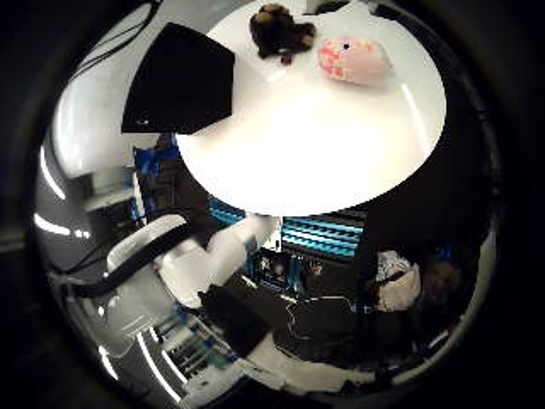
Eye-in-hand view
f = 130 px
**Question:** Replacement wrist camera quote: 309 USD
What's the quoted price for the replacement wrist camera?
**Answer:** 309 USD

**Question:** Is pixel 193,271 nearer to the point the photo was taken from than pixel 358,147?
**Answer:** yes

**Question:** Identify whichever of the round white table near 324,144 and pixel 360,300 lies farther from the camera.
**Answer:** pixel 360,300

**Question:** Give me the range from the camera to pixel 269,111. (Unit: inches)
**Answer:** 11.0

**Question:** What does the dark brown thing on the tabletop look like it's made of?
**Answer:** It looks like soft, fuzzy plush fabric.

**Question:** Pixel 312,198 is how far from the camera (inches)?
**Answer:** 11.1

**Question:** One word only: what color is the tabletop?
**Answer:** White

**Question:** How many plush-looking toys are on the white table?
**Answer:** There are two plush-looking toys on the table.

